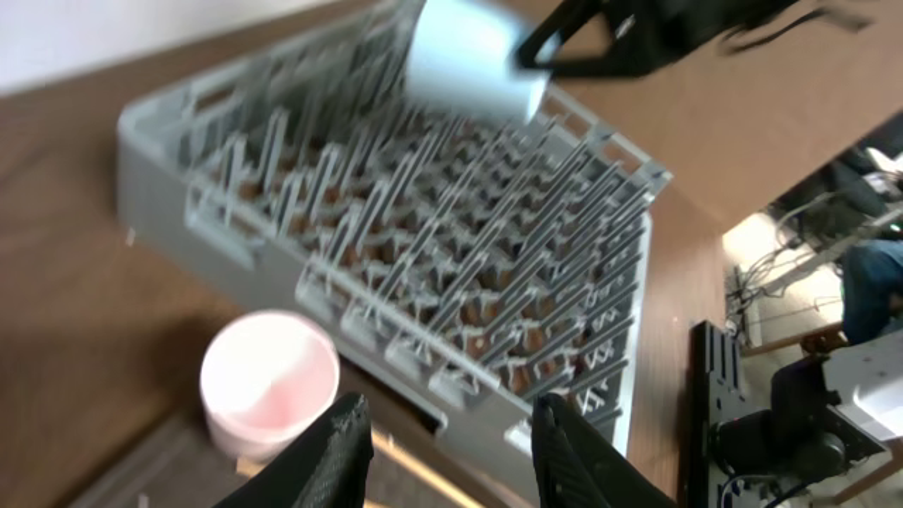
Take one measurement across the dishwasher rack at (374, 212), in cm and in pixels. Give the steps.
True span ~ 49.7 cm
Opposite edges: (211, 69), (634, 361)
Span in the image = sqrt((634 - 211)**2 + (361 - 69)**2) = 514 px
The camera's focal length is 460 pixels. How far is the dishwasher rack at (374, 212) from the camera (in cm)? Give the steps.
Distance from the camera = focal length * true span / span in the image = 460 * 49.7 / 514 = 44.5 cm
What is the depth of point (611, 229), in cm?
64.9
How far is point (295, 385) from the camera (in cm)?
31.5
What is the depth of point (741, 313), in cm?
234.5
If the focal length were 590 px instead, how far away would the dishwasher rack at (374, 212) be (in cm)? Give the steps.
Distance from the camera = focal length * true span / span in the image = 590 * 49.7 / 514 = 57.0 cm
